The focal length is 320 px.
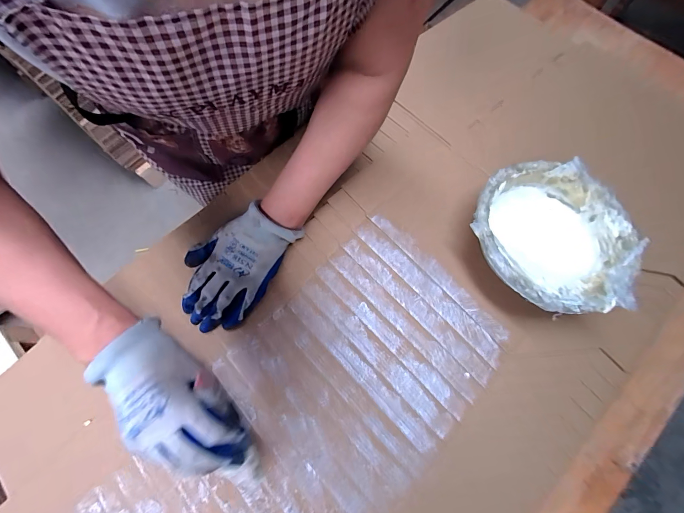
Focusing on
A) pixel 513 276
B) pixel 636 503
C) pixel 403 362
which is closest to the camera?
pixel 513 276

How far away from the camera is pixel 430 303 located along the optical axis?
1.363ft

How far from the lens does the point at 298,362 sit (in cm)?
40.0

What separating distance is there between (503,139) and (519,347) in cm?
49.0

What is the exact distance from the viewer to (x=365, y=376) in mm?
394

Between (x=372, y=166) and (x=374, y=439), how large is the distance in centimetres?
37.3

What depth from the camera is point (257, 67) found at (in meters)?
0.243

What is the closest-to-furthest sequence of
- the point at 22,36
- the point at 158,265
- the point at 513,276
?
the point at 22,36 < the point at 513,276 < the point at 158,265

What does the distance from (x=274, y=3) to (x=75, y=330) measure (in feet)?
0.987

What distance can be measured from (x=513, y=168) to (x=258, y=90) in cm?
32.0

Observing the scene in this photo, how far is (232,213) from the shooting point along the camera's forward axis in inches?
19.82

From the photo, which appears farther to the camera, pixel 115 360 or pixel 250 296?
pixel 250 296

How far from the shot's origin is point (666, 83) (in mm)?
557

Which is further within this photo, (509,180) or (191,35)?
(509,180)

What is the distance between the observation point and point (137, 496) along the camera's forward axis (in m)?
0.374

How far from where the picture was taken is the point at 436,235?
44.7cm

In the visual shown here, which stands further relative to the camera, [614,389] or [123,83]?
[614,389]

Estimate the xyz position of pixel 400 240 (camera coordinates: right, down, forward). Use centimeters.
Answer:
(8.0, -2.2, 43.9)

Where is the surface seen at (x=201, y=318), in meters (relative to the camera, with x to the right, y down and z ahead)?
(-0.183, 0.081, 0.416)

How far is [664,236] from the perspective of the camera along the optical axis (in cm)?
61.2

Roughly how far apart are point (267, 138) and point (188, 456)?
1.323 feet

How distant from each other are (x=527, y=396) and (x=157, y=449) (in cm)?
39.6

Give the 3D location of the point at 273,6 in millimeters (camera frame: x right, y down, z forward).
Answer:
(-43, -157, 200)
